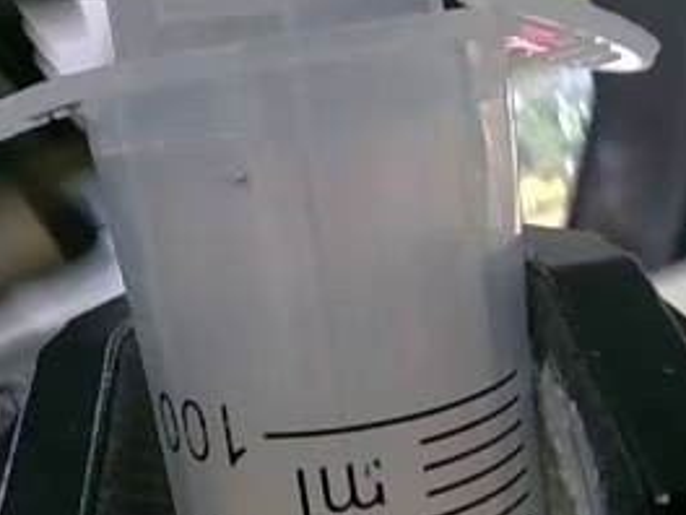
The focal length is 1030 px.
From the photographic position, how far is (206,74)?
7.1 centimetres

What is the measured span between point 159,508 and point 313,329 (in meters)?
0.020

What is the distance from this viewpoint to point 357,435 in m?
0.075

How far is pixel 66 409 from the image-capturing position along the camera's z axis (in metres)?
0.075

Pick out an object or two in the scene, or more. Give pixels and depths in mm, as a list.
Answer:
- syringe (328, 425): 75 mm

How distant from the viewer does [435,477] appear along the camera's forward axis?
3.05 inches

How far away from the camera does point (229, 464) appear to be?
7.8cm

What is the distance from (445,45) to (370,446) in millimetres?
29

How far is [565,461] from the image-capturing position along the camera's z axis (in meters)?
0.080

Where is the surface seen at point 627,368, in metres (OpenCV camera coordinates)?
(0.019, 0.008, 0.072)

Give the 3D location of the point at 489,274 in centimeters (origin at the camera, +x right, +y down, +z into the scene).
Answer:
(1.1, 0.1, 7.9)

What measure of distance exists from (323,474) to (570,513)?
0.063 feet

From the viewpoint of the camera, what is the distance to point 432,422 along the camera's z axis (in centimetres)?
7.7

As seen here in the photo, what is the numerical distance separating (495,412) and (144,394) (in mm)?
28

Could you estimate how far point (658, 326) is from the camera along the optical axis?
2.98 inches
